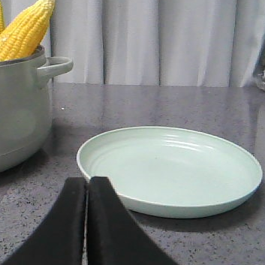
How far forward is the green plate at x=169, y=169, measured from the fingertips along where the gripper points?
Roughly 0.277 m ahead of the tips.
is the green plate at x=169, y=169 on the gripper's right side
yep
